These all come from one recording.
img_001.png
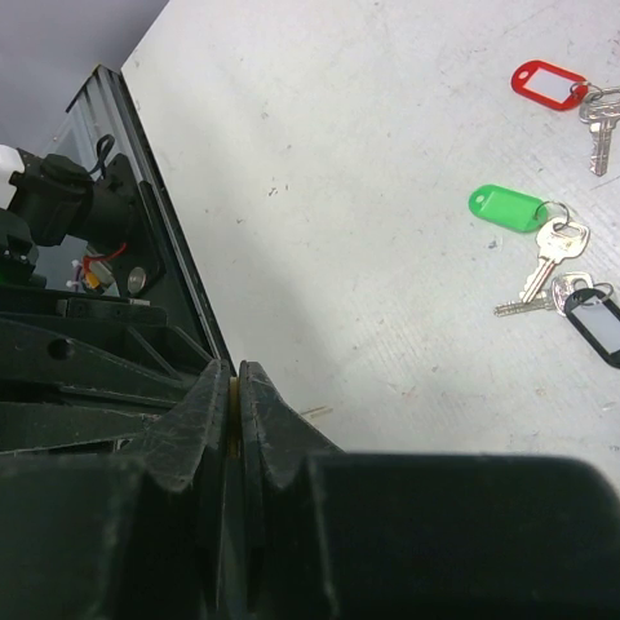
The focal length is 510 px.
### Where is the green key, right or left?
right

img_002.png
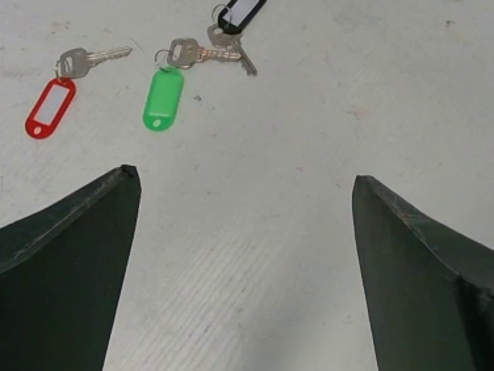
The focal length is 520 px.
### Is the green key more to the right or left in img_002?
left

